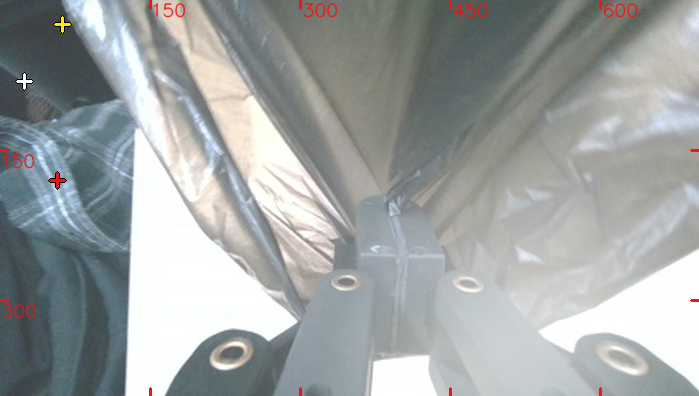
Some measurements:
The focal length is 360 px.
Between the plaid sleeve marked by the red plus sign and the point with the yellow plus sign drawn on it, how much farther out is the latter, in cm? 7.9 cm
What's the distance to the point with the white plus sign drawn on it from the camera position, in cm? 36.4 cm
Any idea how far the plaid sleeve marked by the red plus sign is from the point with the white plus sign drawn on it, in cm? 21.0 cm
